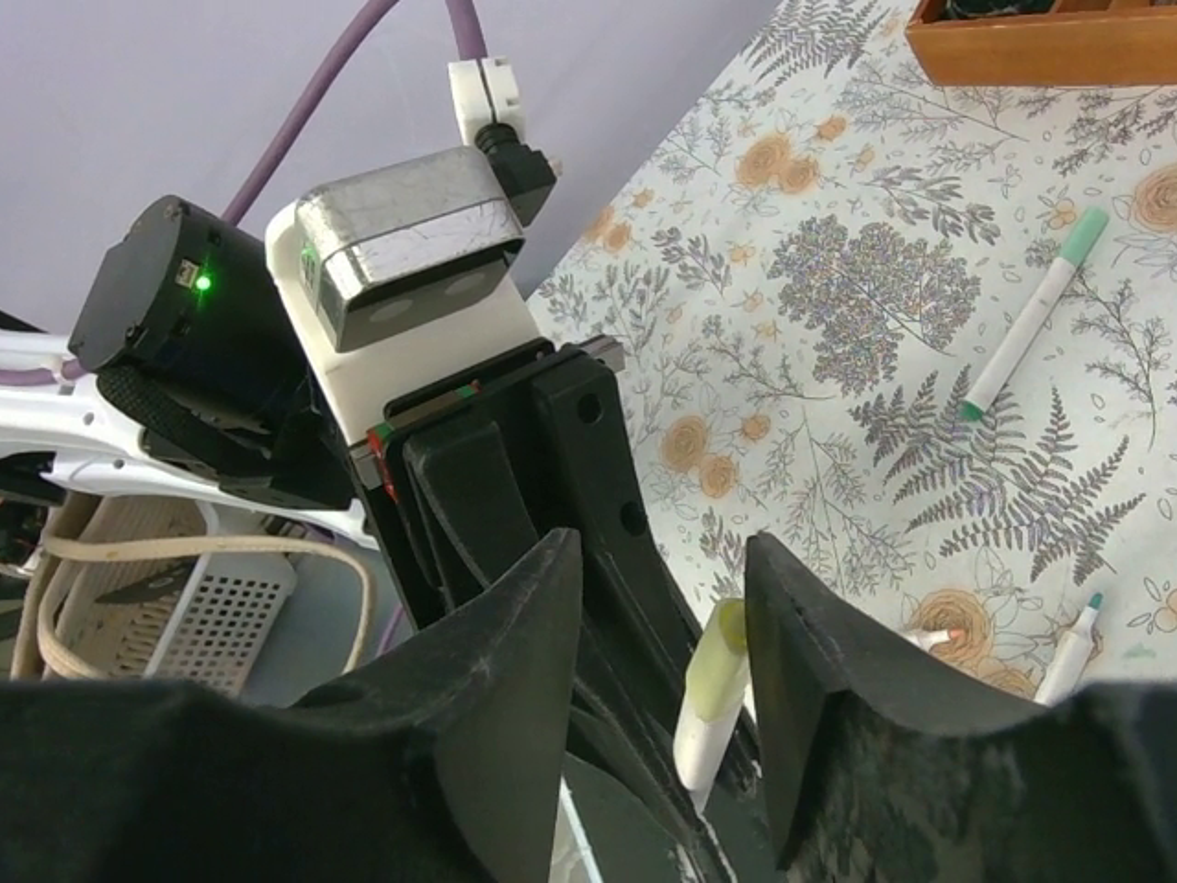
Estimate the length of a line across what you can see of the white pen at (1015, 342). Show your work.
True size ~ 12.5 cm
Edge pixels: (966, 419), (1101, 210)
Apparent size = sqrt((1101 - 966)**2 + (419 - 210)**2) = 249 px
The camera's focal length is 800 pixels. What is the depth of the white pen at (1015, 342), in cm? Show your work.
Depth = focal length * true size / apparent size = 800 * 12.5 / 249 = 40.2 cm
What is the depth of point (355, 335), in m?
0.18
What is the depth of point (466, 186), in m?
0.17
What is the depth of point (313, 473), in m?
0.30
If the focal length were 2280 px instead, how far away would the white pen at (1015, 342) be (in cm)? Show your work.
Depth = focal length * true size / apparent size = 2280 * 12.5 / 249 = 114.5 cm
